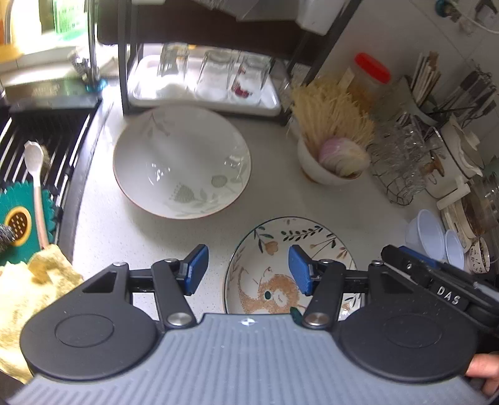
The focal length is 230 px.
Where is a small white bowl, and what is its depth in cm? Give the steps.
Position in the image: (311, 166)
Edges: (297, 153), (346, 183)
Size in the image = sqrt((346 - 297)^2 + (183 - 153)^2) = 57 px
Real size ≈ 8.5 cm
Distance from the camera = focal length * real size / size in the image = 230 * 8.5 / 57 = 34.3 cm
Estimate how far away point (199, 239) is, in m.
0.27
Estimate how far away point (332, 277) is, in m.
0.09
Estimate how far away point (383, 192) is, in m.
0.43
